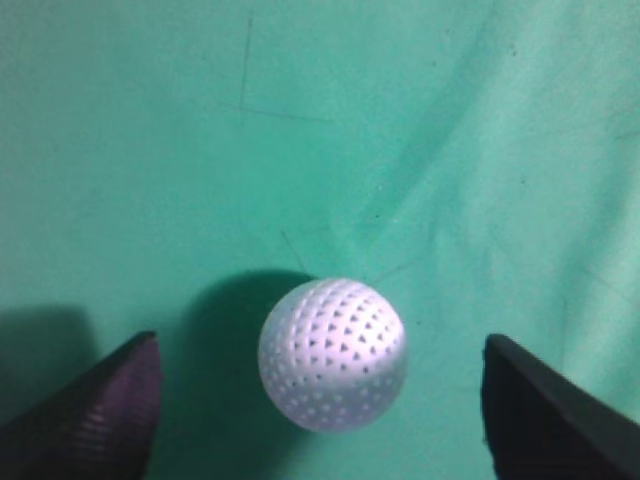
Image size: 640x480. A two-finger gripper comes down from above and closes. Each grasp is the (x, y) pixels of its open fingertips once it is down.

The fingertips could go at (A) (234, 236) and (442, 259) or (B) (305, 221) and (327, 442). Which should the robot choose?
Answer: B

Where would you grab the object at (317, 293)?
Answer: [[229, 324], [437, 339]]

